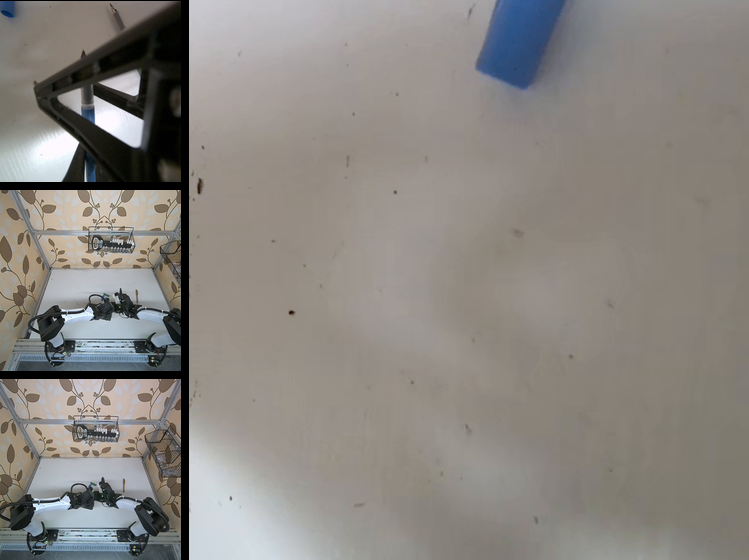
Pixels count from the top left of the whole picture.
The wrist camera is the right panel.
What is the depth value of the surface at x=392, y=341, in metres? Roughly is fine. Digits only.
0.18
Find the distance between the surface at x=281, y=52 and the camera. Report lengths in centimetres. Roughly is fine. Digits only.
21
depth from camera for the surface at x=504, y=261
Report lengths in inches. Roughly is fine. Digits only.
6
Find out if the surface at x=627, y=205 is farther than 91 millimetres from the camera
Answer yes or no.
yes
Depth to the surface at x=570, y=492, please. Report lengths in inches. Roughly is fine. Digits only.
6
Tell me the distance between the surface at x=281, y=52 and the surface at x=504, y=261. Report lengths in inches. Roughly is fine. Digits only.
5
